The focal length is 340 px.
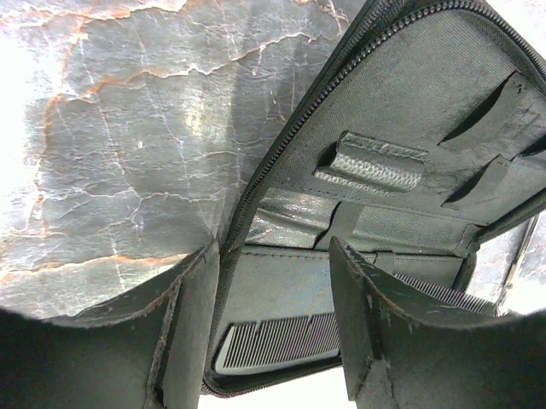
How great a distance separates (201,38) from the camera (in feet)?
0.385

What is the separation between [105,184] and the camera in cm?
11.9

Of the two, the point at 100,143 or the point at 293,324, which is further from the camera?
the point at 293,324

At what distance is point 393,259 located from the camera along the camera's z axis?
21.5 centimetres

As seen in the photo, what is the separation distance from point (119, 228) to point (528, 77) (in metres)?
0.184

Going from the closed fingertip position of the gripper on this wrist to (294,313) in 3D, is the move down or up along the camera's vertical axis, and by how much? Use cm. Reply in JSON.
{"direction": "down", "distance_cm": 4.1}

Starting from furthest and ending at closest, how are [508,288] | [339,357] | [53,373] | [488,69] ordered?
[508,288]
[339,357]
[488,69]
[53,373]

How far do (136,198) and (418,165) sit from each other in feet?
0.434

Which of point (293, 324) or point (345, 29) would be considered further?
point (293, 324)

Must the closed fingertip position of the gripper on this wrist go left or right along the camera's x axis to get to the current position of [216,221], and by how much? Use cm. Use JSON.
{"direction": "left", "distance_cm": 2.6}

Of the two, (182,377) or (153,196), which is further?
(153,196)

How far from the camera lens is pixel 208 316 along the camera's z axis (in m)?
0.123

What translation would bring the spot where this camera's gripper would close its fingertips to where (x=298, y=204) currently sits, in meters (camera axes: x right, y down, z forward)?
(0.011, -0.019, 0.009)

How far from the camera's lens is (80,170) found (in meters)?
0.114

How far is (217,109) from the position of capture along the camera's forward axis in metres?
0.130

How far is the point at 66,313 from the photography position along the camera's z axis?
129 millimetres

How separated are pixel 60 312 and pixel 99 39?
0.101 metres

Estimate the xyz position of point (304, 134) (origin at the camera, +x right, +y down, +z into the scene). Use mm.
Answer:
(10, -28, 130)

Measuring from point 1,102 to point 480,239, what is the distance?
0.963 feet

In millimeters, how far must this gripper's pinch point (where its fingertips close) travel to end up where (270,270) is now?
21

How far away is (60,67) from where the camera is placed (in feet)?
0.330

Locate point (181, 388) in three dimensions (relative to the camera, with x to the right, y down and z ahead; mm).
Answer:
(-26, 49, 89)

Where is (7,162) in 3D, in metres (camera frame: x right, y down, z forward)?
(-0.084, -0.014, 0.102)

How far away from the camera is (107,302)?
8.2cm

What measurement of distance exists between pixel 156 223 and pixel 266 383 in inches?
4.39

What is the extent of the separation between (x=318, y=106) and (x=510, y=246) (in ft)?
1.005

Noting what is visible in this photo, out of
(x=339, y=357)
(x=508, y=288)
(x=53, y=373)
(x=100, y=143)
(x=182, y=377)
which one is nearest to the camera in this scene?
(x=53, y=373)
